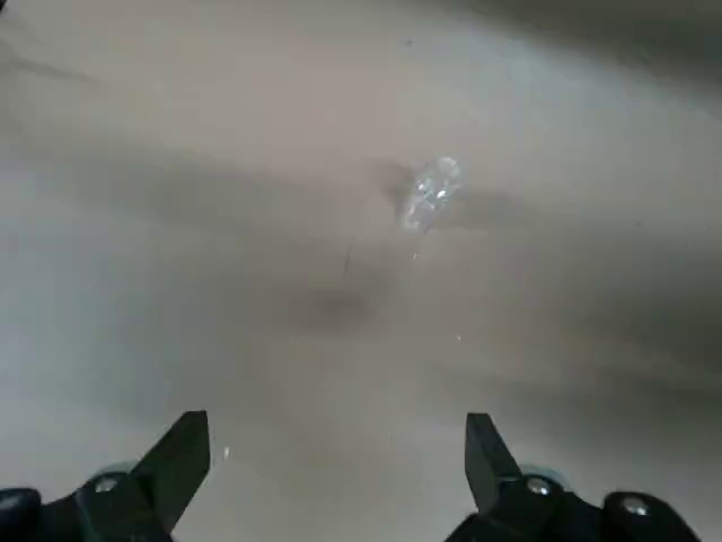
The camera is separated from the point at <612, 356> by 32.3 cm.
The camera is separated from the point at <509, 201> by 33.5 cm.
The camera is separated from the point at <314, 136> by 33.0 cm.
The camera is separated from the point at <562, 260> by 33.1 cm.
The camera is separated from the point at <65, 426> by 28.6 cm.
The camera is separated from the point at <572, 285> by 32.9 cm.
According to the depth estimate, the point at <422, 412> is 30.6 cm from the camera.
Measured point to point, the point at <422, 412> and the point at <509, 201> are 17.1 cm apart.
